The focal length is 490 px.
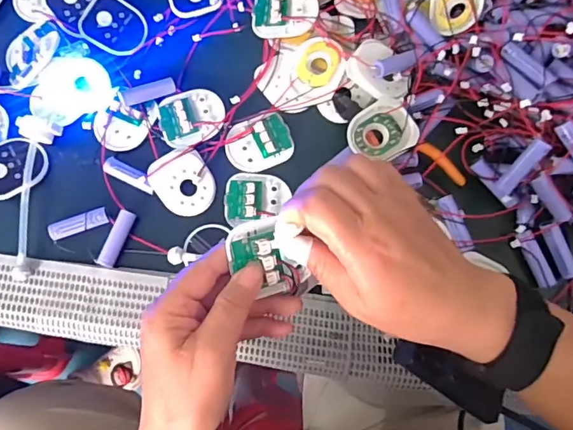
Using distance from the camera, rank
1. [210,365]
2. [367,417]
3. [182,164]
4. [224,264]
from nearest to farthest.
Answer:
[210,365]
[224,264]
[182,164]
[367,417]

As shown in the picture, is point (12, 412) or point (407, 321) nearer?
point (407, 321)

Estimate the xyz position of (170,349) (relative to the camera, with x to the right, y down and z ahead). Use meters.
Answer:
(-0.063, 0.073, 0.264)

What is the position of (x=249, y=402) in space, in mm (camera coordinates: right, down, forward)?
(-53, 270, 711)

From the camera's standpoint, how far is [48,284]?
412mm

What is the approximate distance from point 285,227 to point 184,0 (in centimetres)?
28.3

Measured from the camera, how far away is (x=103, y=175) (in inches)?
16.85

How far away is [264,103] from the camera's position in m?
0.442

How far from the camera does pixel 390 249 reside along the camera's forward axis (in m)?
0.261

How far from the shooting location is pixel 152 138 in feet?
1.417

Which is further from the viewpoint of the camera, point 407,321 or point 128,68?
point 128,68

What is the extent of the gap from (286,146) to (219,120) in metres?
0.064

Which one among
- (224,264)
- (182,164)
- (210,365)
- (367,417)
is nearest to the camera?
(210,365)

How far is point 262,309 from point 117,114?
235 millimetres

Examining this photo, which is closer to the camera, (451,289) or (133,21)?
(451,289)

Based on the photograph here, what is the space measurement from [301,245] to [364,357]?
16.4 centimetres

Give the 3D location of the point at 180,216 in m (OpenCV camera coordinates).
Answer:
(-0.092, 0.001, 0.421)

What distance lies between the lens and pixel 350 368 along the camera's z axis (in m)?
0.411

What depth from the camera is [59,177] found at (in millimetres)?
437

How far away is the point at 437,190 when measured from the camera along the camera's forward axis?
0.441 m

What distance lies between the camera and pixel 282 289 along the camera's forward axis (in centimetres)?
31.1

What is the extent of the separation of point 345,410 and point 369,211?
0.331m

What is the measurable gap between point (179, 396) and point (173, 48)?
1.061 feet
